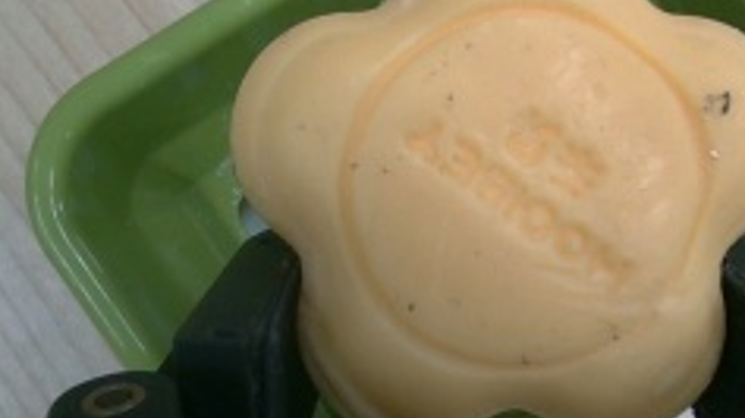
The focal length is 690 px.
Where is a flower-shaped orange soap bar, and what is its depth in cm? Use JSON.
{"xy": [510, 136], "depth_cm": 6.5}
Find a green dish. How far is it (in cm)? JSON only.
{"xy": [133, 190], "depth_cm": 12.2}
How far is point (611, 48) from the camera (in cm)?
6.7
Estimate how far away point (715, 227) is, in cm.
7.2
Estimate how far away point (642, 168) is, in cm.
6.6
